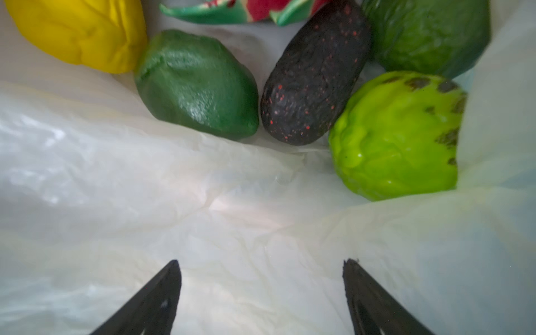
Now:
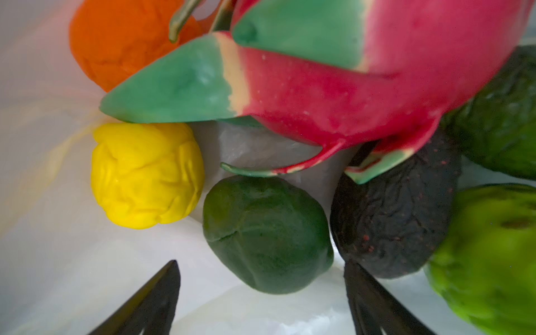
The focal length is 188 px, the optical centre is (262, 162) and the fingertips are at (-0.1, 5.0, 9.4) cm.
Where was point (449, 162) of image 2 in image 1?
[359, 34]
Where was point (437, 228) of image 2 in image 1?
[337, 86]
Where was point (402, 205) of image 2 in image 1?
[314, 61]
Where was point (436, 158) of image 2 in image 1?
[349, 28]
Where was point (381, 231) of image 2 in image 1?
[292, 82]
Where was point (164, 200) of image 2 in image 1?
[82, 22]
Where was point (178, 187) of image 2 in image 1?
[103, 18]
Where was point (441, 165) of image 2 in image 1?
[352, 35]
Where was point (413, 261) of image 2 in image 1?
[314, 114]
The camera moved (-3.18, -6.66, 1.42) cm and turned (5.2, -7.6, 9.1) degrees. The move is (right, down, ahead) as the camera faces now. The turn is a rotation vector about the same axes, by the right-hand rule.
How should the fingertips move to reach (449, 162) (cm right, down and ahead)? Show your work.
Match in image 1: (359, 34)
Lens distortion: small
Without the rotation = (359, 34) rotated by (-5.2, 7.6, -9.1) degrees = (364, 34)
Disparity in y = 34 - 162 = -128 px
Pixels from centre = 34 - 162 = -128 px
Depth = (focal length × move down - pixels from centre × move ahead) / disparity = (188 × (-6.66) - (-128) × 1.42) / (-128) = (-1252.08 - (-181.76)) / (-128) = -1070.32 / (-128) = 8.4 cm
Right of the camera = (x - centre x) × depth / focal length = (449 - 262) × 8.4 / 188 = 8.4 cm
Down from the camera = (y - centre y) × depth / focal length = (162 - 162) × 8.4 / 188 = 0.0 cm
From the fingertips = (right, down, depth) - fingertips = (8.4, 0.0, 8.4) - (-0.1, 5.0, 9.4) = (8.5, -5.0, -1.0) cm
If I closed now, would that point be between the fingertips? no
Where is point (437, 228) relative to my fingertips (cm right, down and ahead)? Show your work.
Match in image 1: (337, 86)
Lens distortion: small
Without the rotation = (337, 86) rotated by (-5.2, 7.6, -9.1) degrees = (352, 88)
Disparity in y = 88 - 228 = -140 px
Pixels from centre = 88 - 162 = -74 px
Depth = (focal length × move down - pixels from centre × move ahead) / disparity = (188 × (-6.66) - (-74) × 1.42) / (-140) = (-1252.08 - (-105.08)) / (-140) = -1147 / (-140) = 8.2 cm
Right of the camera ≈ 7.7 cm
Down from the camera ≈ 2.7 cm
From the fingertips = (right, down, depth) - fingertips = (7.7, 2.7, 8.2) - (-0.1, 5.0, 9.4) = (7.8, -2.3, -1.2) cm
If I closed now, would that point be between the fingertips? no
